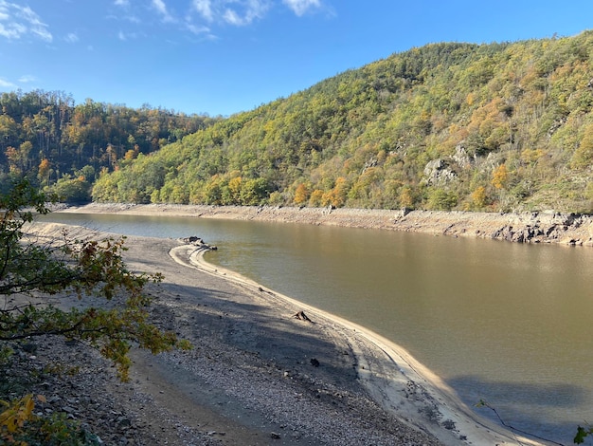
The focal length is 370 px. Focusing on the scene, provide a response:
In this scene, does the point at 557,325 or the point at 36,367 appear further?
the point at 557,325

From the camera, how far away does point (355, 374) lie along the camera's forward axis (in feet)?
43.8

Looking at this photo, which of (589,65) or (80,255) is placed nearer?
(80,255)

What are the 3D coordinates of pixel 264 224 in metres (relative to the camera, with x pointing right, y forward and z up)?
(-6.80, 79.06, -0.30)

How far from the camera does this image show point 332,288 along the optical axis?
84.3 feet

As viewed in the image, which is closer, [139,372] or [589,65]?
[139,372]

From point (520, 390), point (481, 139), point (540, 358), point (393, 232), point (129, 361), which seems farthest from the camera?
point (481, 139)

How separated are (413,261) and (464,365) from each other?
876 inches

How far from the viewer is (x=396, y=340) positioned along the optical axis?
16.9 meters

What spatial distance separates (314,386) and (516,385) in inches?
289

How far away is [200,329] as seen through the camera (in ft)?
50.6

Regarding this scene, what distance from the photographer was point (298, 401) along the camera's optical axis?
1004cm

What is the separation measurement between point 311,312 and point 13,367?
14.3 metres

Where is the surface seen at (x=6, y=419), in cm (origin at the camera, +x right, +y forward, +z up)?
(-223, 283, -151)

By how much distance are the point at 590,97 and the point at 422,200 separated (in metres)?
33.9

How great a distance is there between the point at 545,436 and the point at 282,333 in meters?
9.58

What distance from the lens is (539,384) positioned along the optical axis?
12.9m

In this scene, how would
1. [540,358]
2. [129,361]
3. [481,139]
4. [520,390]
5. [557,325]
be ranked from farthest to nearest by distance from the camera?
1. [481,139]
2. [557,325]
3. [540,358]
4. [520,390]
5. [129,361]

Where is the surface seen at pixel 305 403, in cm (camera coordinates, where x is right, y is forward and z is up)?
(24, 1002, -490)

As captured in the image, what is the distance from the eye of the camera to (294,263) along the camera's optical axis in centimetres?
3456

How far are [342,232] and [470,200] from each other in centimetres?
2399

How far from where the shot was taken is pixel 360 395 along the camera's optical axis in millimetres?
11734

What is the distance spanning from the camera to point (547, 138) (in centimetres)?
6931
